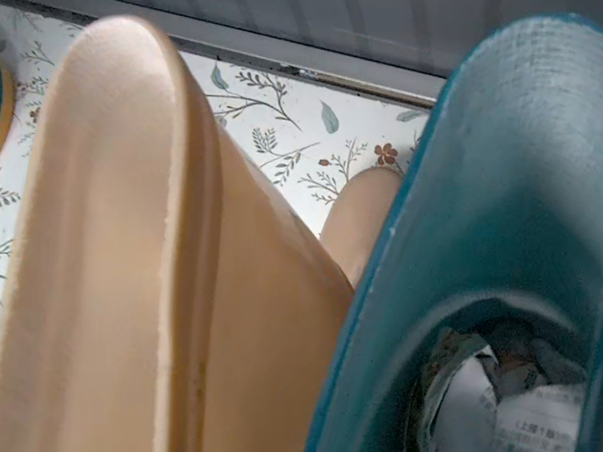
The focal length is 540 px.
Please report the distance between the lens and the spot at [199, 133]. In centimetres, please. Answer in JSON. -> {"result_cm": 13.4}
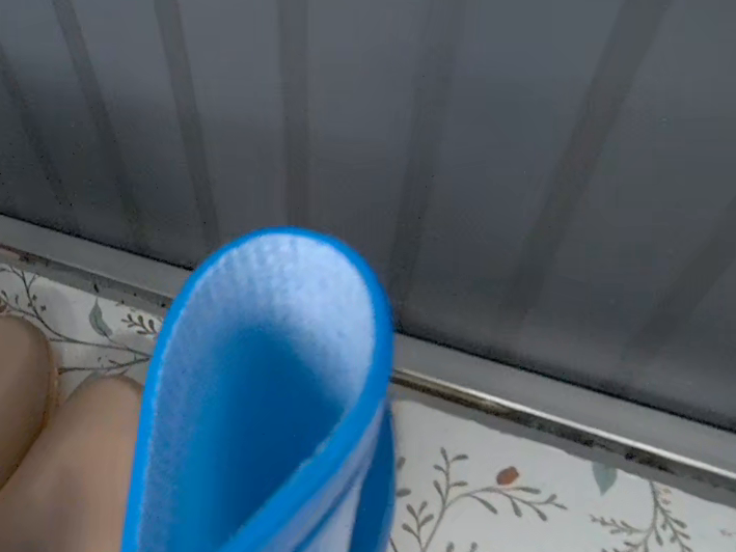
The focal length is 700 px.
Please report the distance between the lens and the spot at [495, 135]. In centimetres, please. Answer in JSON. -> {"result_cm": 31.6}
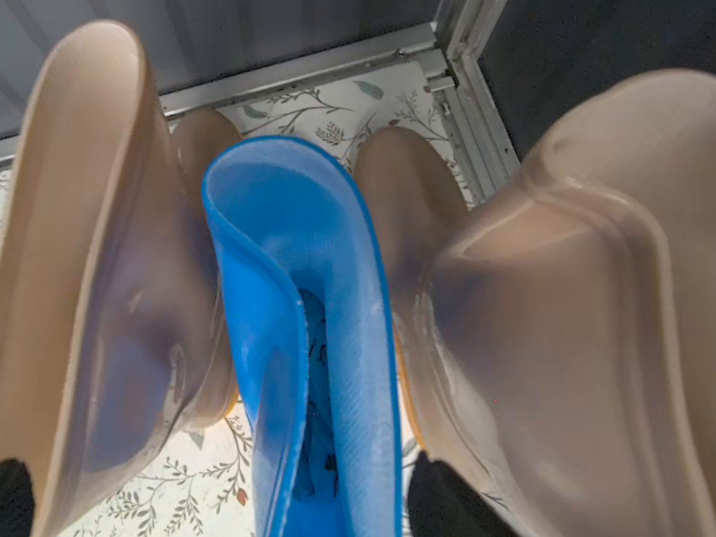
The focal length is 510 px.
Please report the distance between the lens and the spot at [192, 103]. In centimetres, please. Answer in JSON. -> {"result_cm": 46.7}
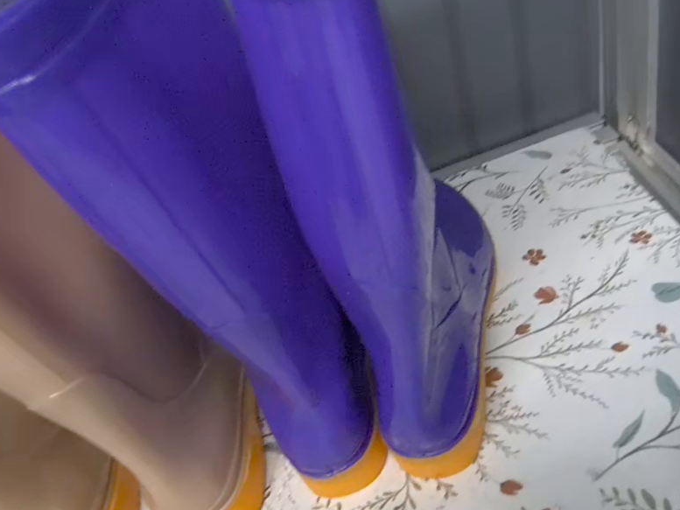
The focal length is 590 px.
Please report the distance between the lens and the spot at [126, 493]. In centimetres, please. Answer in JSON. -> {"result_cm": 36.9}
